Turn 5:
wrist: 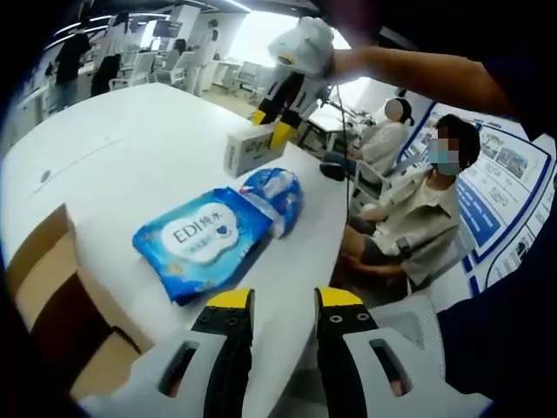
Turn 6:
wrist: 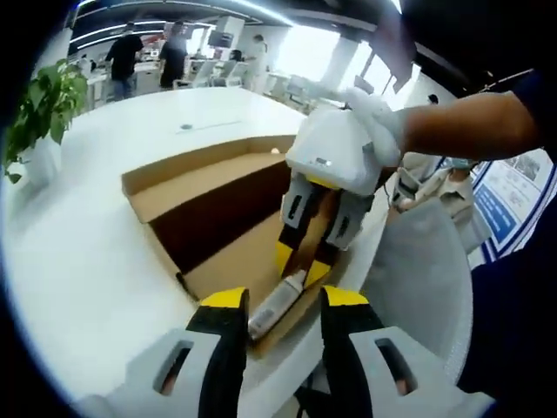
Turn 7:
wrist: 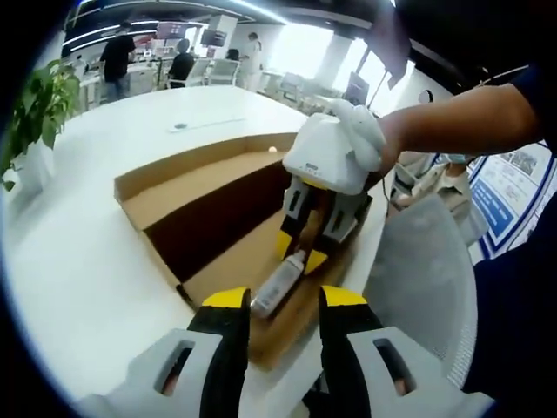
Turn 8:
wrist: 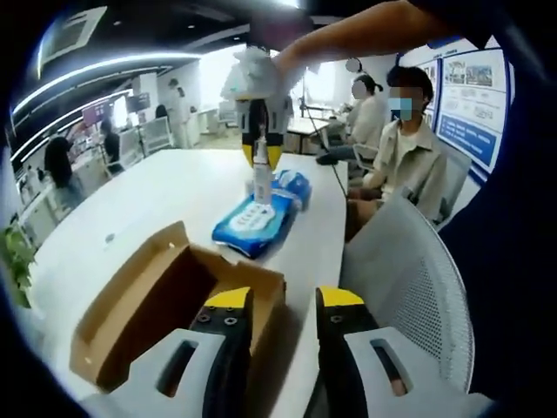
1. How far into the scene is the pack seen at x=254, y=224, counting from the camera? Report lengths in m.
0.365 m.
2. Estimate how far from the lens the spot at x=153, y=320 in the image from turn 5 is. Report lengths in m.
The camera is 0.140 m from the spot at x=153, y=320 in the image from turn 5.
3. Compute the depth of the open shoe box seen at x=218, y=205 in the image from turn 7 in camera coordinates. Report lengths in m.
Around 0.206 m.
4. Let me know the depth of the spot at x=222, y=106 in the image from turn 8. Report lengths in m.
It's 4.048 m away.
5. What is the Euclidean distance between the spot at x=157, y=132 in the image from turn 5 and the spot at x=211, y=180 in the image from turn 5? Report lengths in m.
It's about 0.249 m.
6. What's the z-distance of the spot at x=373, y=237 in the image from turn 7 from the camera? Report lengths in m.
Approximately 0.366 m.
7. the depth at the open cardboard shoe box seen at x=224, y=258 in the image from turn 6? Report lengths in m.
Depth: 0.236 m.
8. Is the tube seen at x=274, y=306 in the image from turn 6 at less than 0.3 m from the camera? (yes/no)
Yes.
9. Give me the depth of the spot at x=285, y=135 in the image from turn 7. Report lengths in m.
Roughly 0.348 m from the viewpoint.
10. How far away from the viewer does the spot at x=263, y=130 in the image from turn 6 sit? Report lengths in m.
It's about 0.593 m away.
